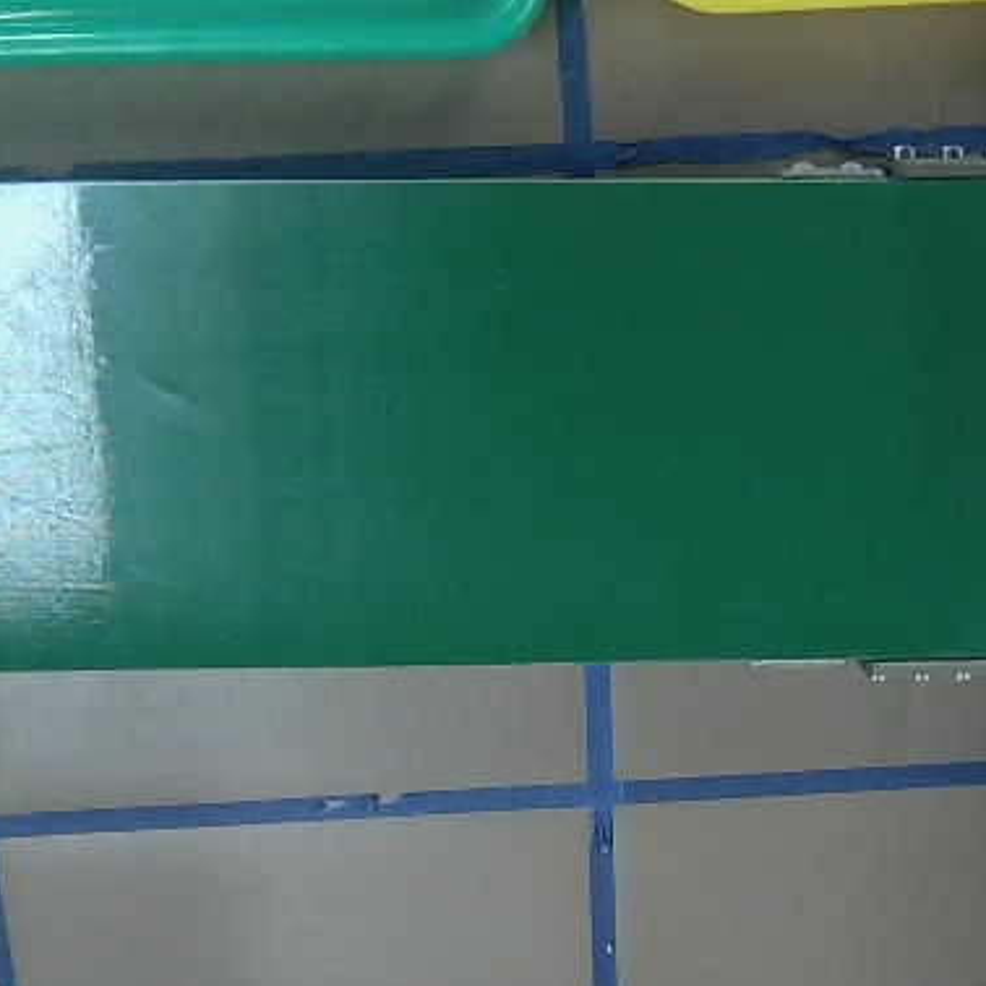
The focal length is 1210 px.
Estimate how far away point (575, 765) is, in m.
0.479
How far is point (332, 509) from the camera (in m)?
0.380
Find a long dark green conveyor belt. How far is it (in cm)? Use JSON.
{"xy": [293, 421], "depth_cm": 37.3}
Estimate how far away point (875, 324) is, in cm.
37.2
